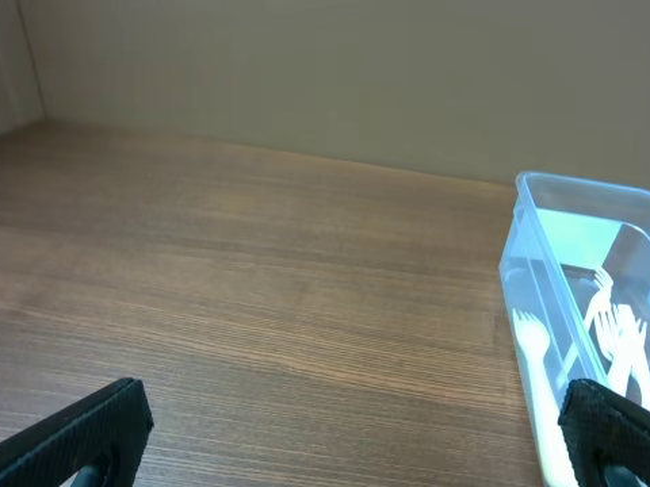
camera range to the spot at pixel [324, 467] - 0.253 meters.
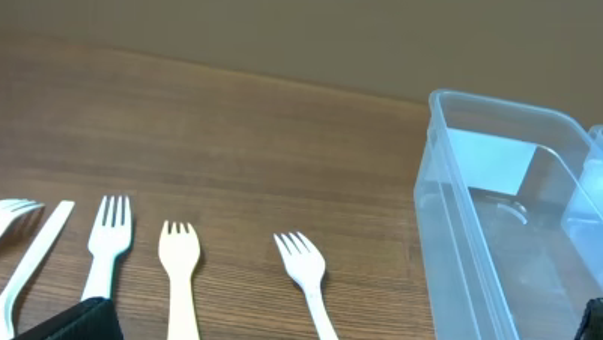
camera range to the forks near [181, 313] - 0.305 meters.
